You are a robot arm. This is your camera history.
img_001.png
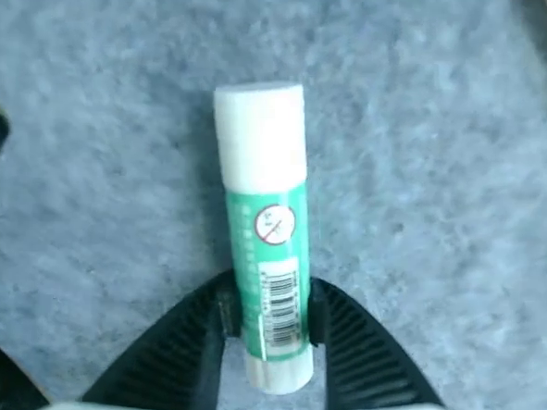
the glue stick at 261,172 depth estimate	8.8 cm
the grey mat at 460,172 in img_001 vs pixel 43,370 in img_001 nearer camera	The grey mat at 460,172 in img_001
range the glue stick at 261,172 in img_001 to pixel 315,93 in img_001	2.6 cm
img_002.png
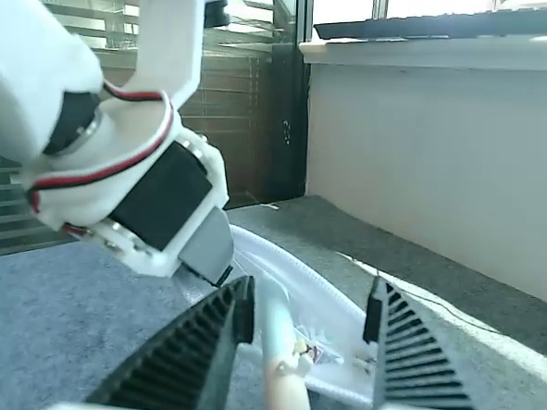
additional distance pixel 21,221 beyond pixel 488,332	17.0 cm
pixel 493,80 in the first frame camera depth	9.6 cm
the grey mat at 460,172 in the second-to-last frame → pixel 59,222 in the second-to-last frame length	10.7 cm
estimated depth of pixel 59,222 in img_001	11.6 cm
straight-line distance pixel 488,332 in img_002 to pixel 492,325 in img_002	1.6 cm
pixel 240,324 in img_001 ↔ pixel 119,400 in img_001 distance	3.6 cm
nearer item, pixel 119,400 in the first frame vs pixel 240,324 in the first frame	Pixel 119,400 in the first frame
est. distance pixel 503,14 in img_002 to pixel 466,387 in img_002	42.3 cm
